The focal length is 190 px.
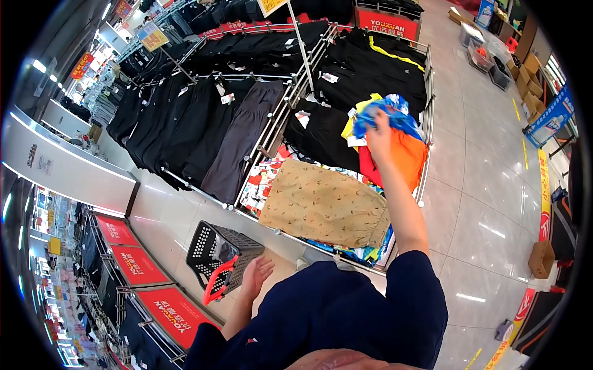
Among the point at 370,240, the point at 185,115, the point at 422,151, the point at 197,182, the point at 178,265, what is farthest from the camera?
the point at 178,265

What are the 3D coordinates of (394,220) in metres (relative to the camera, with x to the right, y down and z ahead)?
(0.246, 0.086, 0.415)

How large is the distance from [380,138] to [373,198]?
12.70 inches

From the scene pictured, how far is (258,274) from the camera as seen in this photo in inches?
22.11

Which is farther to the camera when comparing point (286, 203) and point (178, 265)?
point (178, 265)

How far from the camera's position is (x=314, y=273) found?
53.0 centimetres

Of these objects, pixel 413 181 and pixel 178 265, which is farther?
pixel 178 265

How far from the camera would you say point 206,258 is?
1.296 meters

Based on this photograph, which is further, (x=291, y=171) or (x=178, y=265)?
(x=178, y=265)

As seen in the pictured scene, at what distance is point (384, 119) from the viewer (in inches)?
16.94

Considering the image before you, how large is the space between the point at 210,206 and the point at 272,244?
71.6 cm

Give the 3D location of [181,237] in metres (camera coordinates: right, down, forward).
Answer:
(-1.218, 0.560, 1.735)

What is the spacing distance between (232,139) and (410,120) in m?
0.813

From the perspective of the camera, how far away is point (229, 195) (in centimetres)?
81.6

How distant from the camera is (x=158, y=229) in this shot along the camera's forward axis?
6.060 feet

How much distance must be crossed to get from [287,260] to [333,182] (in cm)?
91.9

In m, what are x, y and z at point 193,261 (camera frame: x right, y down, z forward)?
(-0.730, 0.556, 1.161)

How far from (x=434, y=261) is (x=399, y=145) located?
1147 millimetres

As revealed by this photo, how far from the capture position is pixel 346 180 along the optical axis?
71.0 cm

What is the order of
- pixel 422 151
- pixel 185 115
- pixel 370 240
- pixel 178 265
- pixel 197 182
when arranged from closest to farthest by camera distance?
pixel 370 240, pixel 422 151, pixel 197 182, pixel 185 115, pixel 178 265

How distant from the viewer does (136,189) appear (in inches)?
77.40

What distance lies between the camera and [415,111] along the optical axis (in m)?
0.797

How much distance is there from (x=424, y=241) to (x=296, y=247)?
1.246 metres
